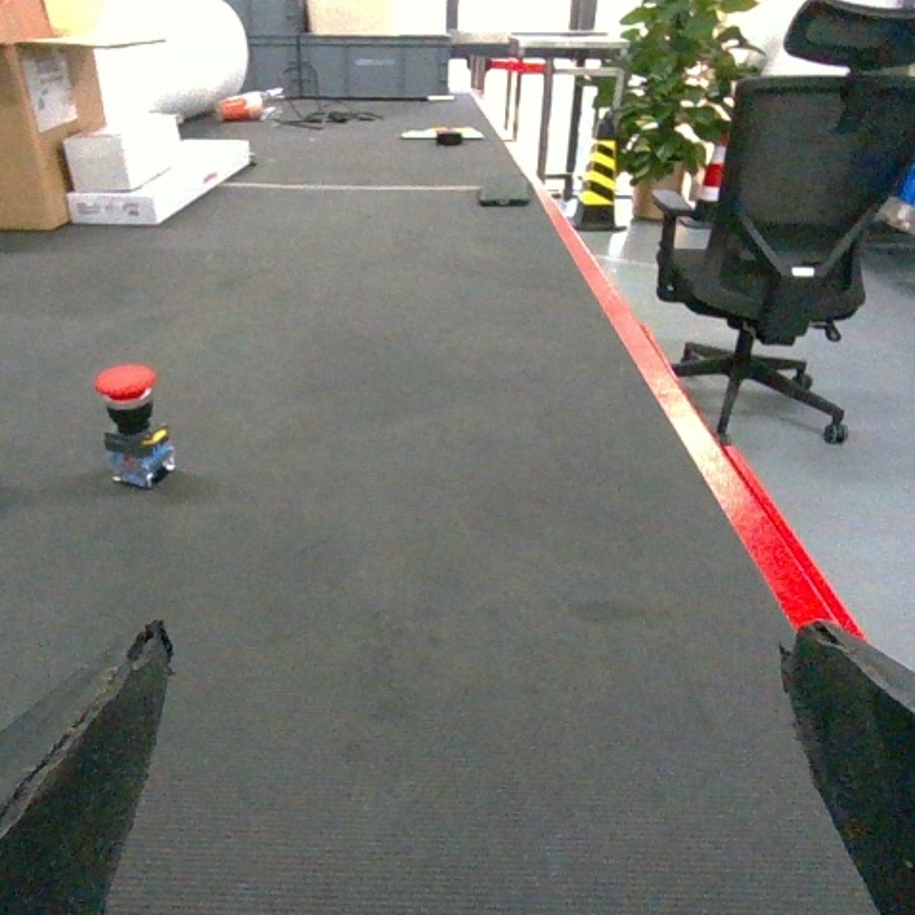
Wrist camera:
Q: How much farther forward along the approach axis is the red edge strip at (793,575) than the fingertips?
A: 30 cm more.
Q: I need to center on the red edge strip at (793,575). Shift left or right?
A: My answer: right.
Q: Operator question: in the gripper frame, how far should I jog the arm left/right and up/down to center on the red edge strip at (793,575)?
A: You'd move 22 cm right and 22 cm down.
